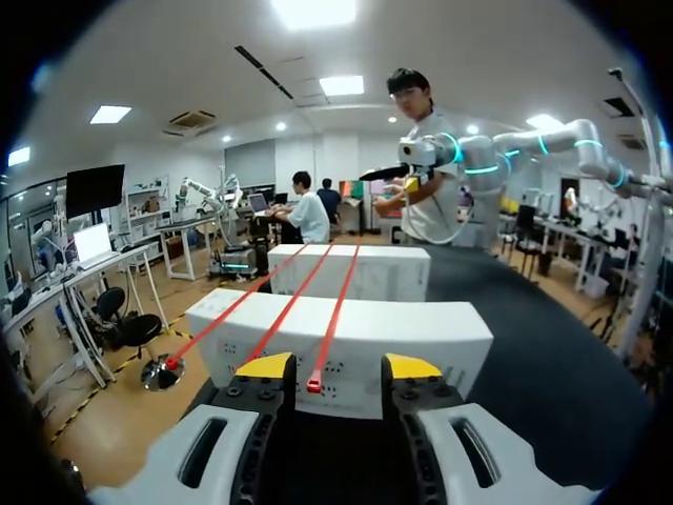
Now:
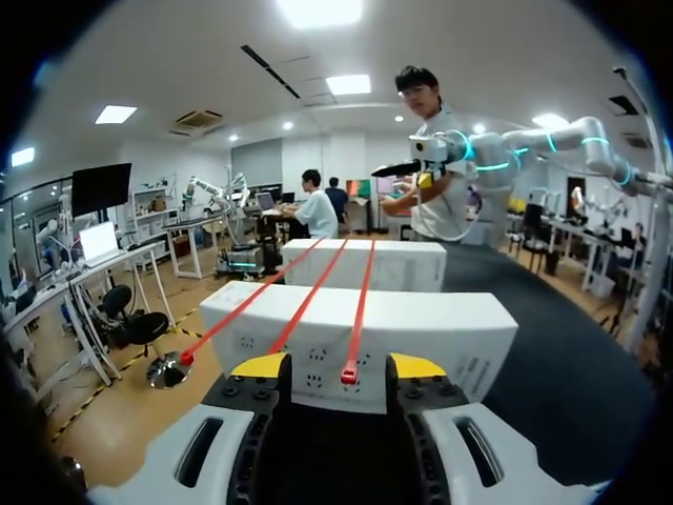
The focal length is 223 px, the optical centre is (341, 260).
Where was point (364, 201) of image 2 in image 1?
[356, 202]
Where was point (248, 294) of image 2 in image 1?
[230, 302]
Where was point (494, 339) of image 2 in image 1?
[469, 349]
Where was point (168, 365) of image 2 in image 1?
[162, 367]
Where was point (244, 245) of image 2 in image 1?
[237, 247]
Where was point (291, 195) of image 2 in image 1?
[284, 195]
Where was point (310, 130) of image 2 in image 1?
[303, 131]
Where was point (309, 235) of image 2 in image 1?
[301, 236]
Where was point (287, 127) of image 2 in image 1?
[280, 128]
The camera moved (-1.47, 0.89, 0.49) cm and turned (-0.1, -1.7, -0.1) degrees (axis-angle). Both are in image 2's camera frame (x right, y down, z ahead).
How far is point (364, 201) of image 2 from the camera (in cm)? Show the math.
Match in image 1: (356, 202)
Lens distortion: small
Corrected for the turn = (356, 202) rotated by (0.1, 1.7, 0.1) degrees = (363, 201)
Shift in x = 363 - 364 = -1 px, too small to triangulate
Estimated depth ≈ 448.3 cm
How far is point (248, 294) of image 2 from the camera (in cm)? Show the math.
Match in image 1: (230, 302)
Lens distortion: too large to triangulate
Estimated depth ≈ 20.0 cm
